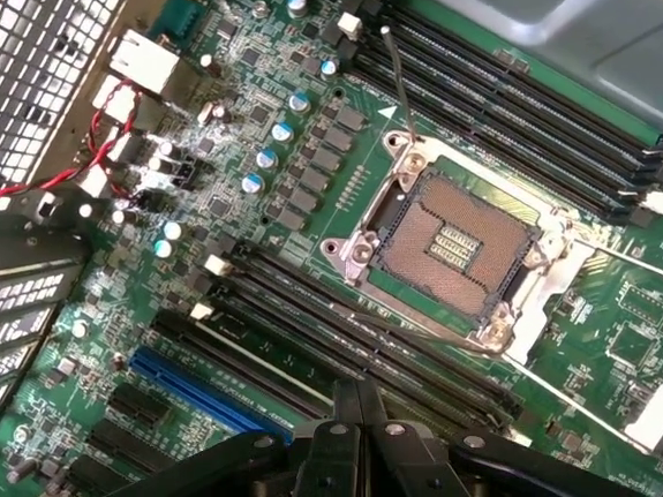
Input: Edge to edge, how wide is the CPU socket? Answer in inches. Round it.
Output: 3 inches
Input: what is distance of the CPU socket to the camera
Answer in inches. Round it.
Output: 8 inches
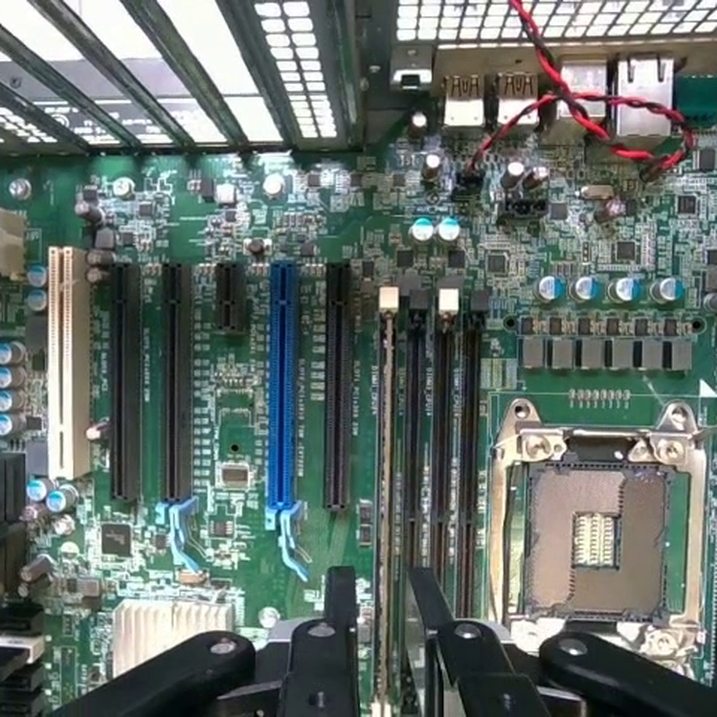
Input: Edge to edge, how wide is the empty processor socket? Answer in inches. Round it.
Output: 2 inches
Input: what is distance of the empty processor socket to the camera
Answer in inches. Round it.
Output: 8 inches
